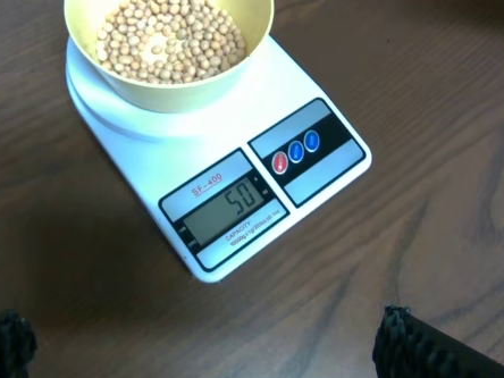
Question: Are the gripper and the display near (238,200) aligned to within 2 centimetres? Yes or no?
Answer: no

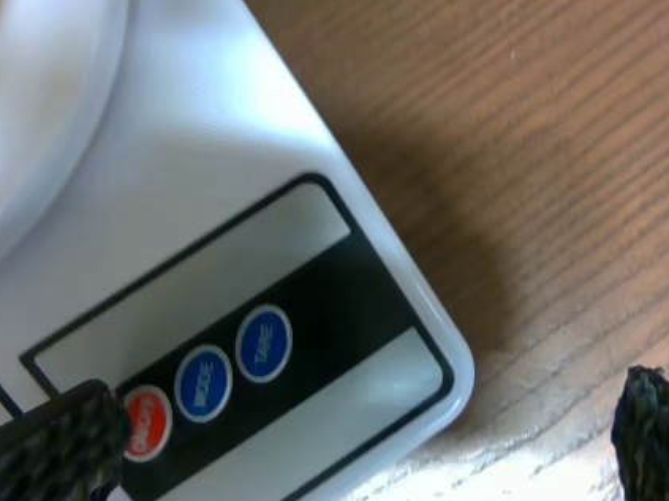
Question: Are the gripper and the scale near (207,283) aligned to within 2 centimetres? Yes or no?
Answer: no

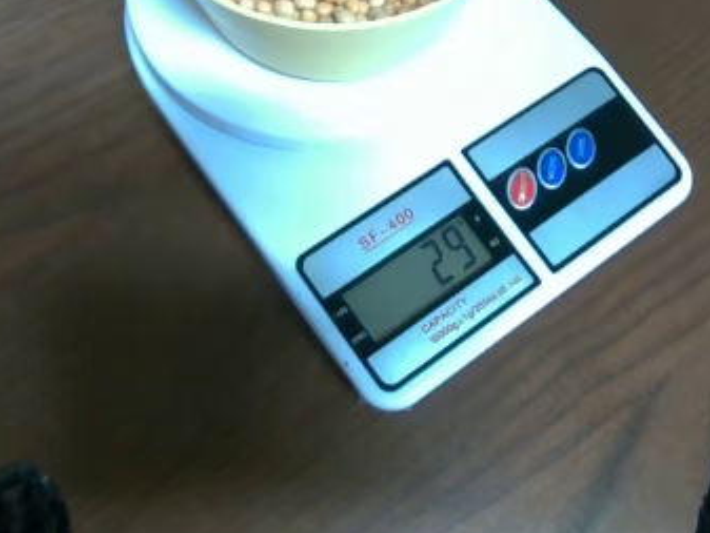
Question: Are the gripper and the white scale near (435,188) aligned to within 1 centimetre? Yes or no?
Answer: no

